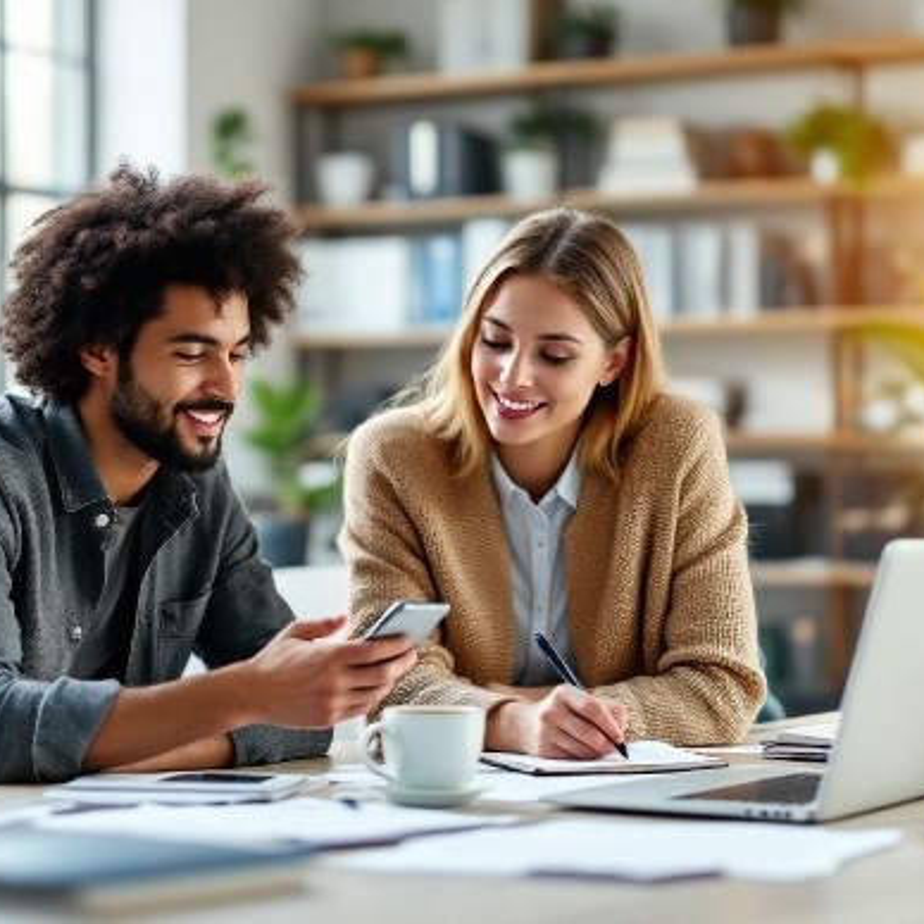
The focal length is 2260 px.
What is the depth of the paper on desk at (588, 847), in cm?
146.6
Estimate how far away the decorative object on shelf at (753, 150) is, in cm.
607.8
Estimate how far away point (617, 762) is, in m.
2.043
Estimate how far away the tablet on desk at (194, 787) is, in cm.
180.9
